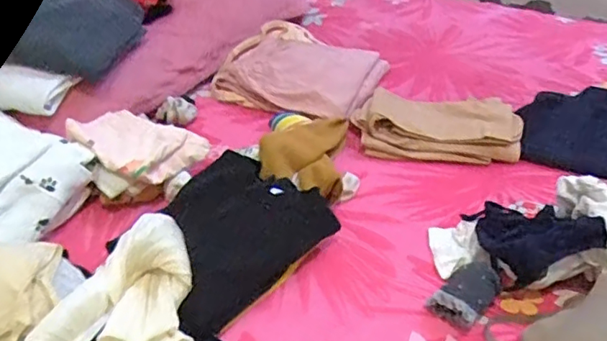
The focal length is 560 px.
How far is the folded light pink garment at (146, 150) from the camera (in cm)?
85.2
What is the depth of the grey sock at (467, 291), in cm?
65.6
